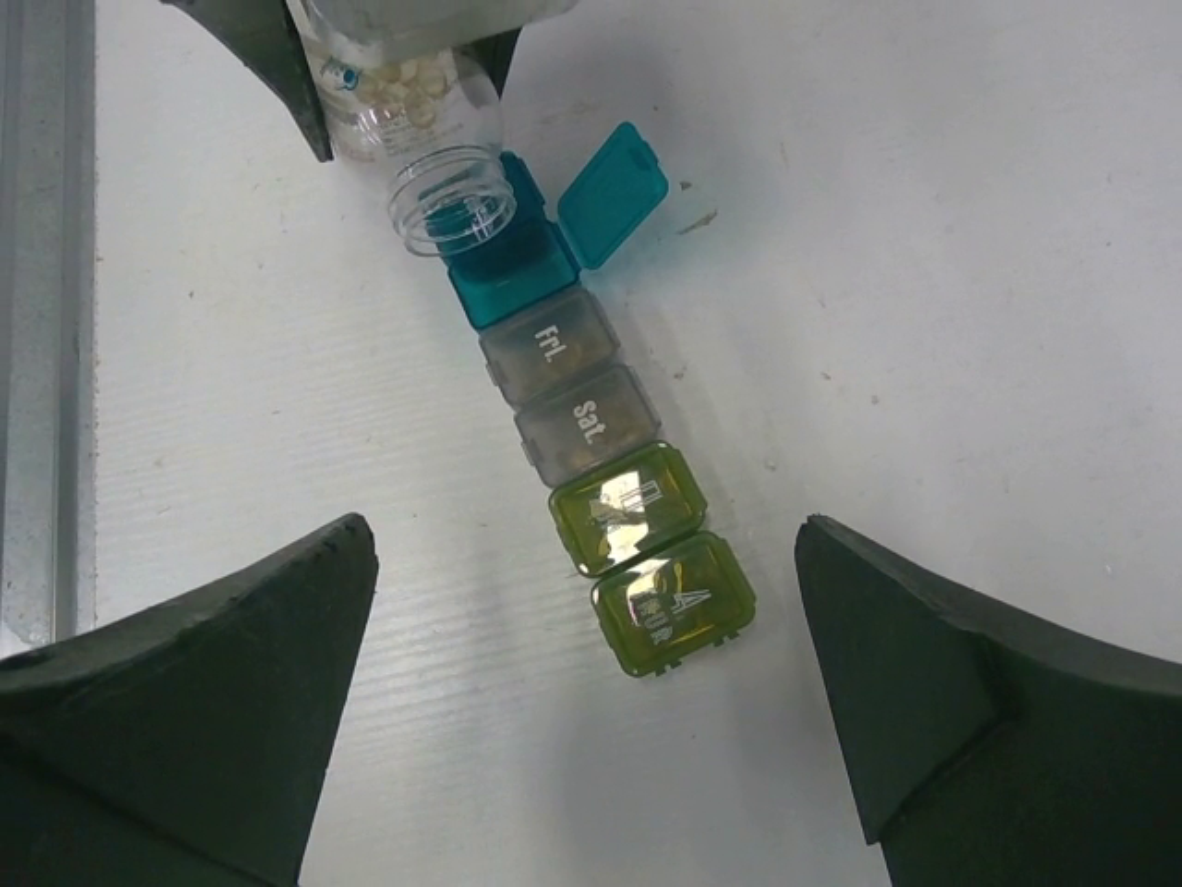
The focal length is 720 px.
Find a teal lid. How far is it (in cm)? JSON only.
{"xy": [621, 185], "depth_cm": 21.4}
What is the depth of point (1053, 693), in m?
0.067
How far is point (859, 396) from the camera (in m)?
0.228
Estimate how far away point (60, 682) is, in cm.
6.7
